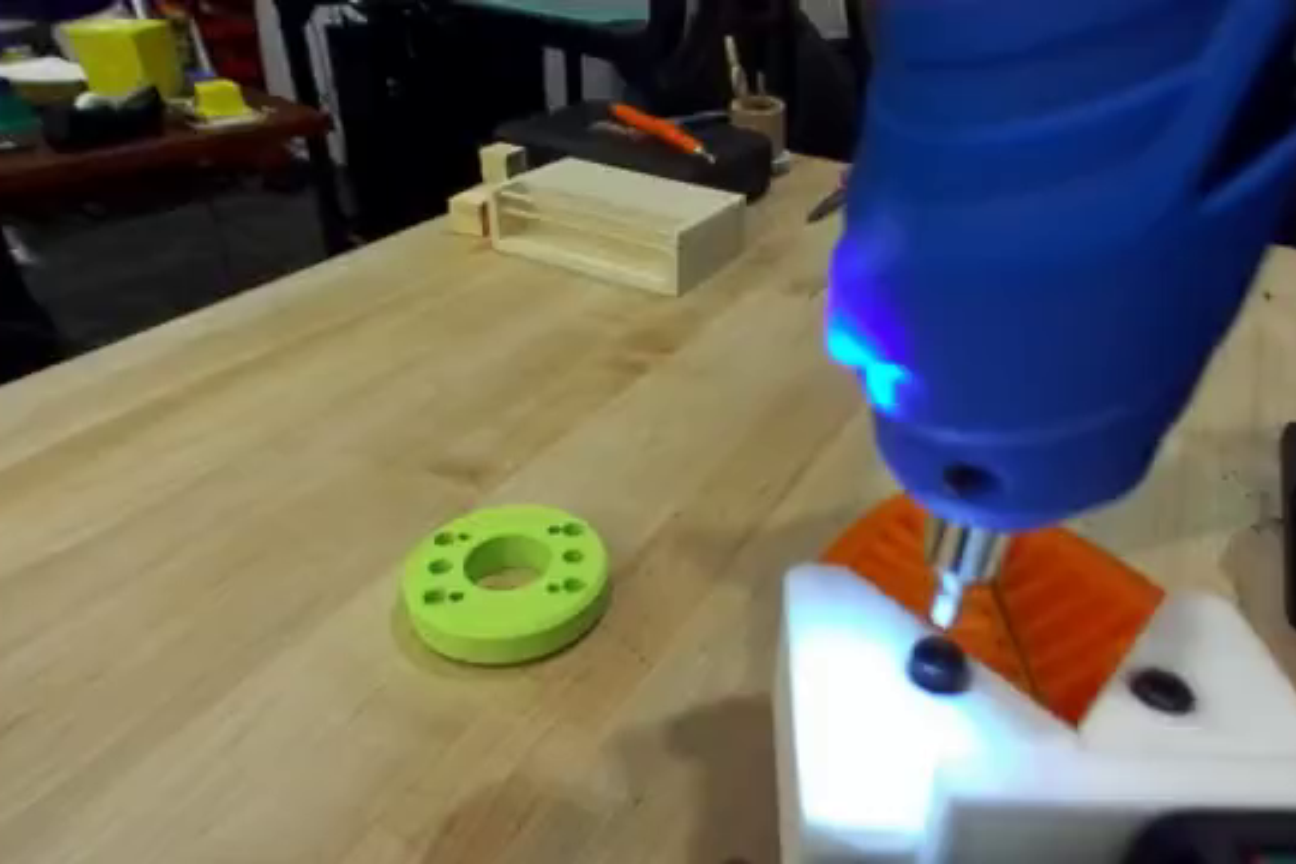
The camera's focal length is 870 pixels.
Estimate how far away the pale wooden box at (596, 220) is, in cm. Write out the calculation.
True size ≈ 21.1 cm
Edges: (492, 198), (738, 252)
Size in pixels = √((738 - 492)² + (252 - 198)²) = 252 px
Distance = focal length · true size / size in pixels = 870 · 21.1 / 252 = 72.8 cm
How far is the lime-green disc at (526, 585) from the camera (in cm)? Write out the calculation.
True size ≈ 8.7 cm
Edges: (402, 585), (608, 585)
Size in pixels = 608 - 402 = 206 px
Distance = focal length · true size / size in pixels = 870 · 8.7 / 206 = 36.7 cm
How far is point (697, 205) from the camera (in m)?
0.709
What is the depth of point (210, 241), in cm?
298.0
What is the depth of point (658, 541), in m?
0.435
